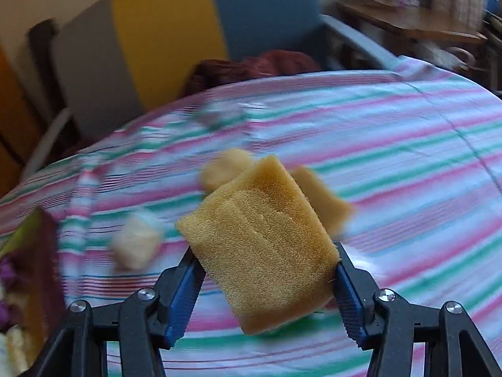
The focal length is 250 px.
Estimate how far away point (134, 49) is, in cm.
72.6
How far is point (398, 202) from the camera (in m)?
0.262
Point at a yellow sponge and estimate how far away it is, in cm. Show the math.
Location: (262, 245)
Endpoints: (215, 282), (317, 216)
Size in pixels = sqrt((317 - 215)**2 + (282 - 216)**2) = 121 px
Actual size ~ 5.0 cm
Distance from the camera = focal length * actual size / size in pixels = 250 * 5.0 / 121 = 10.3 cm
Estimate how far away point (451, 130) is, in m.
0.317
